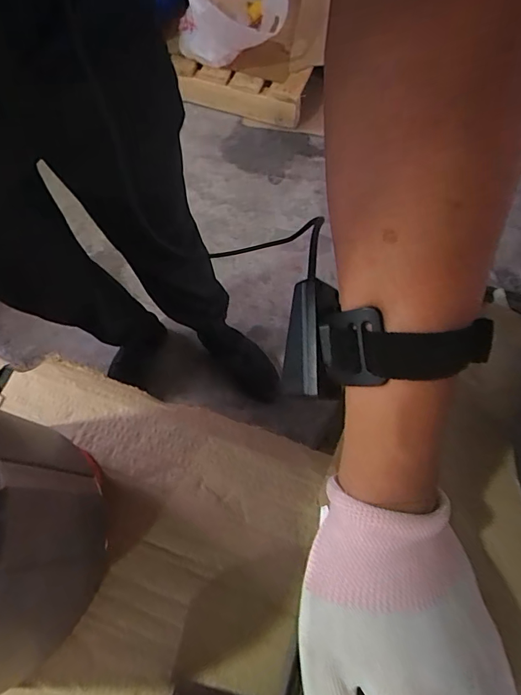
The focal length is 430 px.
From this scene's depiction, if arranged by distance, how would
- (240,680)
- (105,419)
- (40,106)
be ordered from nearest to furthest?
1. (240,680)
2. (105,419)
3. (40,106)

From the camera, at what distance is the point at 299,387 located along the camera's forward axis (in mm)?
256

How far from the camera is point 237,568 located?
0.286 metres

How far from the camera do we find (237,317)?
48.48 inches

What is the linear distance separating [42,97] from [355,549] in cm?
42.4

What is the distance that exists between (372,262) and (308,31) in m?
1.607

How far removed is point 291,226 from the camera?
1.319m

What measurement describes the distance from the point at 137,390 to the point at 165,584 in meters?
0.140

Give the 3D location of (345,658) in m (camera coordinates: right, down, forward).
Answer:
(0.037, 0.136, 0.191)

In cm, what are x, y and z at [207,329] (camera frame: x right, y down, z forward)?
(-13.9, -4.7, 114.5)

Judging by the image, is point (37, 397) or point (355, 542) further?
point (37, 397)

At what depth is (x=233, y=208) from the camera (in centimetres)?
135.1

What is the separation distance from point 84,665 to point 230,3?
171.4 centimetres

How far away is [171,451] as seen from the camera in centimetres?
31.9

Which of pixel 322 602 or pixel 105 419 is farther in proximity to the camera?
pixel 105 419

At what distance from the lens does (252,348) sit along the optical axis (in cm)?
114.3

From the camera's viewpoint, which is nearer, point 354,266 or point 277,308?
point 354,266

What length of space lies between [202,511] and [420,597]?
0.153 metres

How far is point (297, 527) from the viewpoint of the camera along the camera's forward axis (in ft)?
0.958

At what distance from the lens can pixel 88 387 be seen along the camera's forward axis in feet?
1.124

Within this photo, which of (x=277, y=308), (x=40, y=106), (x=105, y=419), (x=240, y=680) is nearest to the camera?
(x=240, y=680)

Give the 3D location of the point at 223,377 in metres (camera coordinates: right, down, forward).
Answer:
(-0.097, 0.078, 1.124)

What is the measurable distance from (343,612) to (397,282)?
0.151 metres
